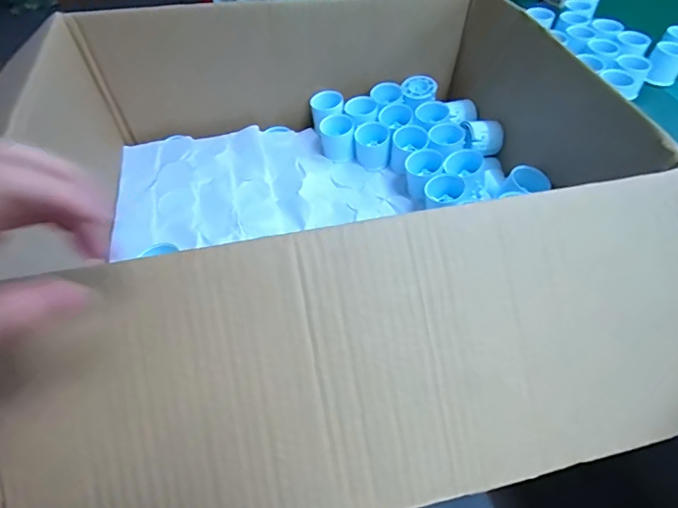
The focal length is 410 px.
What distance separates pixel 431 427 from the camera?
0.972 feet

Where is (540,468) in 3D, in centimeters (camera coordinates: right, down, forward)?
(14.9, 16.0, 30.7)

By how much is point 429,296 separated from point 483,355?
2.40 inches

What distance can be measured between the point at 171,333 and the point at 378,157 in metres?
0.442

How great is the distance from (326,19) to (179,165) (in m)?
0.301

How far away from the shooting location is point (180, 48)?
55.3 cm

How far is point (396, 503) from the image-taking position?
28.9 centimetres

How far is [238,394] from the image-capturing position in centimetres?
27.7

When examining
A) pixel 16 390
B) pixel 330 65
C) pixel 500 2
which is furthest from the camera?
pixel 330 65

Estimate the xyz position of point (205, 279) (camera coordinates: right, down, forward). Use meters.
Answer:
(-0.088, 0.017, 0.275)

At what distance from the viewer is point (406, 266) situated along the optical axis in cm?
29.8

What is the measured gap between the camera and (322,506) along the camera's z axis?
11.08 inches

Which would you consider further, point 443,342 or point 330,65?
point 330,65

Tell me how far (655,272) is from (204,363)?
0.355 m

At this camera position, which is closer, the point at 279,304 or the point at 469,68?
the point at 279,304

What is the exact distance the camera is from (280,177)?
61.8 cm

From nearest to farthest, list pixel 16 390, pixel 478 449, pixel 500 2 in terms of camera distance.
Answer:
pixel 16 390 → pixel 478 449 → pixel 500 2

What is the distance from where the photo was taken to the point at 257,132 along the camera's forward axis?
0.662 metres

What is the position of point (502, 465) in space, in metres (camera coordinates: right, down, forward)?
(0.120, 0.155, 0.303)

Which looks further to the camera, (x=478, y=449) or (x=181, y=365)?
(x=478, y=449)

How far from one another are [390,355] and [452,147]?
394 mm

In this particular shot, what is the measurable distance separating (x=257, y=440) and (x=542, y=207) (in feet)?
0.874

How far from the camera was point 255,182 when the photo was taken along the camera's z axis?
61.6 centimetres
